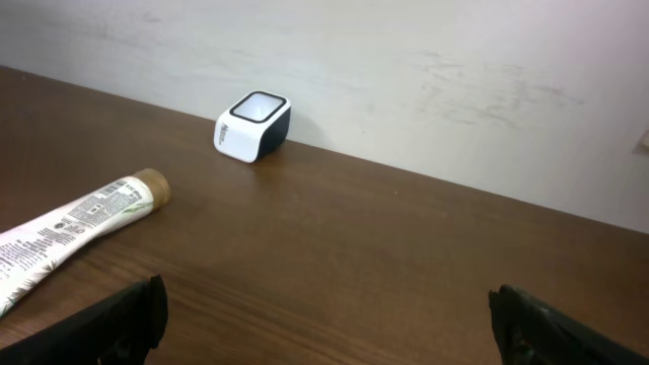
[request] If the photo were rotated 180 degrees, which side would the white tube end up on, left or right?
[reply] right
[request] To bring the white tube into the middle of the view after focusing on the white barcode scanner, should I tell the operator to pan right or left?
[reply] left
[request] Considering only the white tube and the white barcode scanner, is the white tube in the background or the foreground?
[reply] the foreground
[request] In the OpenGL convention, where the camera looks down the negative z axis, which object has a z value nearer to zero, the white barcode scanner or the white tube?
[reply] the white tube
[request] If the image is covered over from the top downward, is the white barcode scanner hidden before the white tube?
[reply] yes
